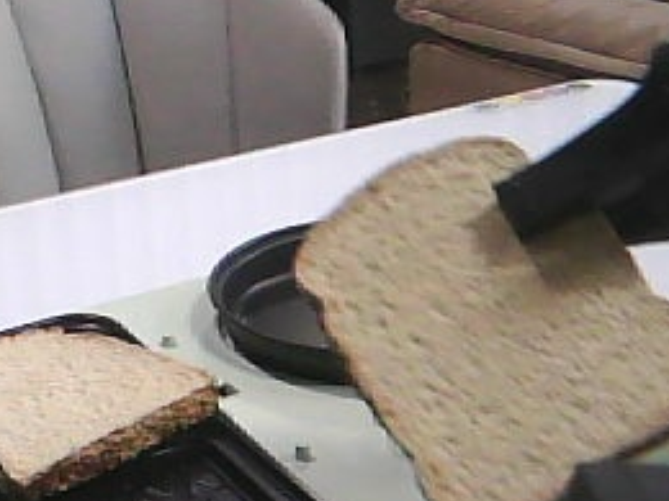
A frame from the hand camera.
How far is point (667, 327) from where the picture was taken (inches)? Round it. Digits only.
16

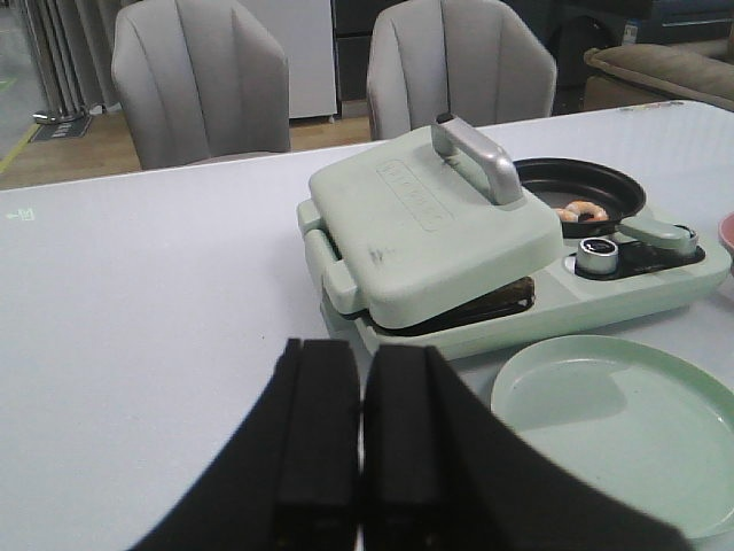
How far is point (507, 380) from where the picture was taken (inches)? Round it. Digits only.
18

